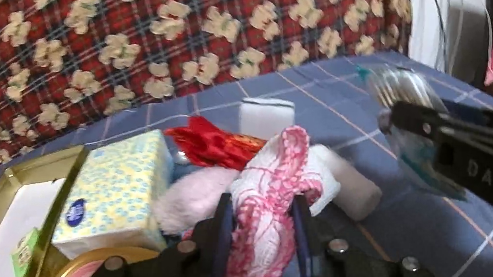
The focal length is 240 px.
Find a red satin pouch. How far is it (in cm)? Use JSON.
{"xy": [210, 145], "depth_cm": 15.0}
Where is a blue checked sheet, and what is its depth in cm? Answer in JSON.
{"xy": [421, 248], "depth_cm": 14.2}
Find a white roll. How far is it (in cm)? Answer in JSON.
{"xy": [349, 189], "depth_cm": 17.7}
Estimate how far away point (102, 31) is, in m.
0.329
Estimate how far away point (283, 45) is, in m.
0.494
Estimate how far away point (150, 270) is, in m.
0.069
